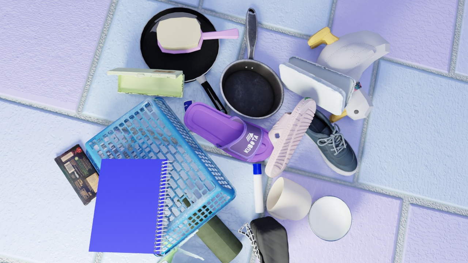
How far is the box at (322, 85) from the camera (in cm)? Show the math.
Endpoints: (279, 68), (349, 99)
Actual span ≈ 20.7 cm
Apparent span = √((349 - 279)² + (99 - 68)²) = 77 px
Focal length ≈ 340 px
Distance = focal length · actual span / apparent span = 340 · 20.7 / 77 = 91.4 cm
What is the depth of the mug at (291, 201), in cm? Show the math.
Endpoints: (266, 200), (311, 200)
Actual span ≈ 12.1 cm
Apparent span = 311 - 266 = 45 px
Distance = focal length · actual span / apparent span = 340 · 12.1 / 45 = 91.4 cm
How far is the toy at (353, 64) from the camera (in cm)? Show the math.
Endpoints: (354, 32), (354, 119)
Actual span ≈ 24.5 cm
Apparent span = 119 - 32 = 87 px
Distance = focal length · actual span / apparent span = 340 · 24.5 / 87 = 95.7 cm
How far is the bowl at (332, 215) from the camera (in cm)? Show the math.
Endpoints: (329, 195), (329, 241)
Actual span ≈ 12.4 cm
Apparent span = 241 - 195 = 46 px
Distance = focal length · actual span / apparent span = 340 · 12.4 / 46 = 91.7 cm
